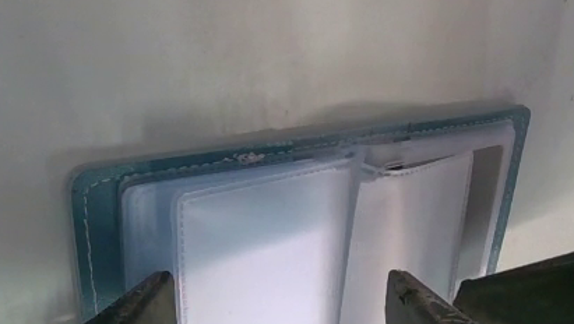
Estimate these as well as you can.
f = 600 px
- the spot at [471, 14] camera range: 18.7 centimeters
- line length the spot at [212, 274] to the spot at [192, 133]: 3.6 centimeters
- the spot at [141, 267] depth estimate: 13.9 centimeters
- the spot at [562, 217] or the spot at [155, 169] nearer camera: the spot at [155, 169]
- distance the spot at [81, 273] to the spot at [141, 267]: 1.4 centimeters
